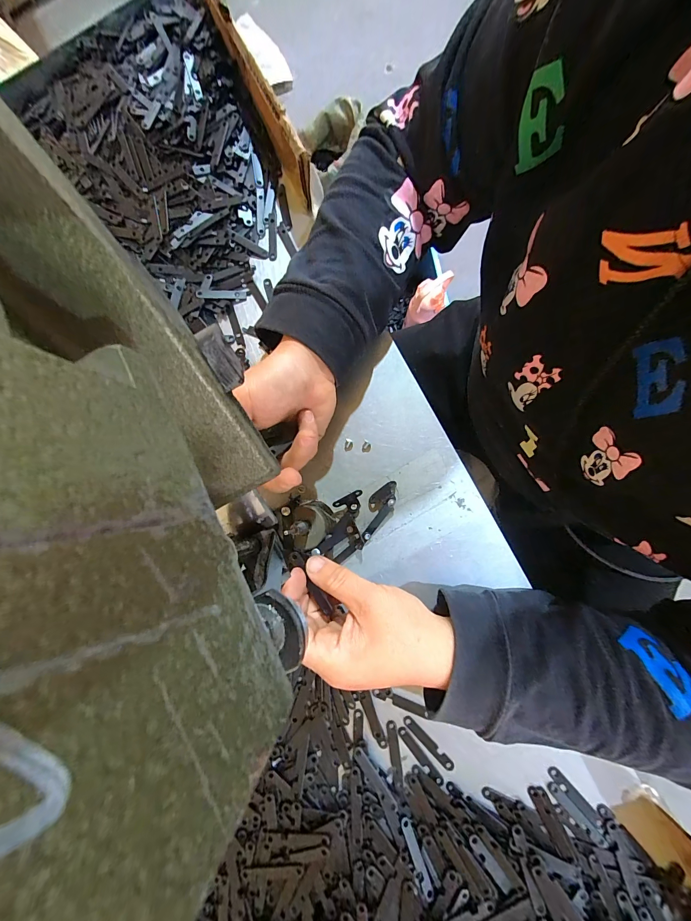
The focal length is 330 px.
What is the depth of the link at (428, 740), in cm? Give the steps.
Edge pixels: (404, 717), (453, 769)
Actual size ≈ 6.0 cm
Size in pixels = √((453 − 404)² + (769 − 717)²) = 71 px
Depth = focal length × actual size ÷ size in pixels = 330 × 6.0 ÷ 71 = 27.9 cm
